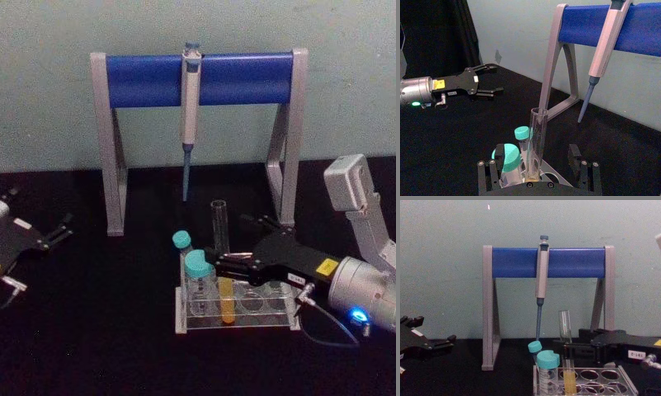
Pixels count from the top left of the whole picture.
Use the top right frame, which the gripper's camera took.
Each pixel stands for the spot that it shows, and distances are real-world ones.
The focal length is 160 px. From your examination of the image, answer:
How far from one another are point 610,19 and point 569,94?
0.328 meters

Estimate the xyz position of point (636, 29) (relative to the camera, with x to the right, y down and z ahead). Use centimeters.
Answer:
(15.8, -10.2, 23.6)

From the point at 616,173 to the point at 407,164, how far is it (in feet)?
1.397

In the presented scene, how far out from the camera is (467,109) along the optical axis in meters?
0.510

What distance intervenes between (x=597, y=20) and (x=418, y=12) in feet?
2.816

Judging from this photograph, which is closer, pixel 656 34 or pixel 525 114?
pixel 656 34

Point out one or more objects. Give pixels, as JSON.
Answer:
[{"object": "tube", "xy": [536, 138]}]

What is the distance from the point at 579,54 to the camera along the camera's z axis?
46.1 cm

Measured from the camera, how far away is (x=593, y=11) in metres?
0.279

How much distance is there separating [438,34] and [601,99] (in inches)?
33.92

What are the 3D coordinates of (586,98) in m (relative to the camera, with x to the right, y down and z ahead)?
(0.106, 0.000, 0.300)

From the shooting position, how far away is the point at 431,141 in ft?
1.303

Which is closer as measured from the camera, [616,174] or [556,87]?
[616,174]

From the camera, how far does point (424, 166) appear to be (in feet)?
1.103

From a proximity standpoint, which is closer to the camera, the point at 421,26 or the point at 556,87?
the point at 556,87

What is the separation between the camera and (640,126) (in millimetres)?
389

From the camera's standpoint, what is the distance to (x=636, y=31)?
0.236 m

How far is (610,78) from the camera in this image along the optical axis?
16.42 inches
